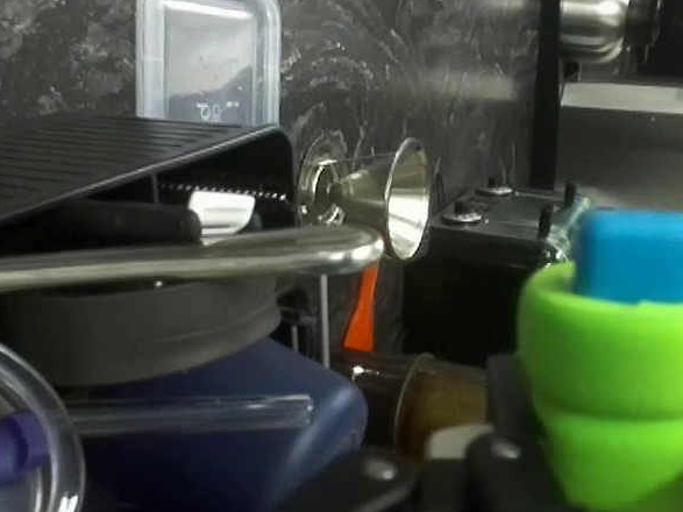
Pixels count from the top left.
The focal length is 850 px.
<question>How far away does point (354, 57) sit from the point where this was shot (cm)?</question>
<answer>roughly 80.6 centimetres</answer>
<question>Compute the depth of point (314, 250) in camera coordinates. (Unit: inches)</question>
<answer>roughly 9.0 inches</answer>
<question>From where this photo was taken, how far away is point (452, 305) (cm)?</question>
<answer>roughly 103.4 centimetres</answer>
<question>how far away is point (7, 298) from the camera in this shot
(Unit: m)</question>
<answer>roughly 0.229 metres</answer>
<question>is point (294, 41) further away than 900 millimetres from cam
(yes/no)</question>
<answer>no</answer>
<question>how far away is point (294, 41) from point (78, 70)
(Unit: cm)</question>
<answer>roughly 24.7 centimetres</answer>
